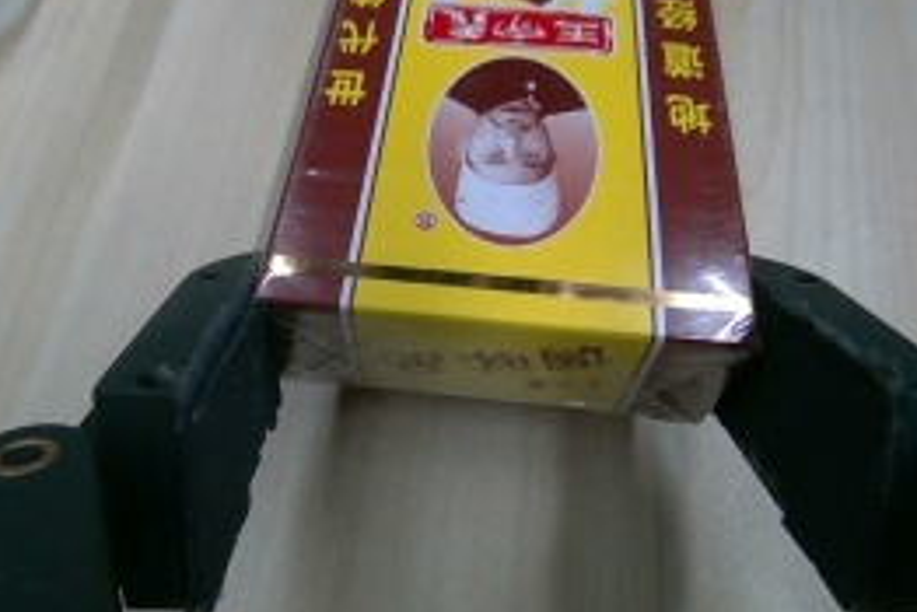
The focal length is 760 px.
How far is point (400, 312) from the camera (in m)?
0.08
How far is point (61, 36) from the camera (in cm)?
15.6
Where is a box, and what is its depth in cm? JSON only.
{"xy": [509, 257], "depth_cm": 8.1}
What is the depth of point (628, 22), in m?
0.10
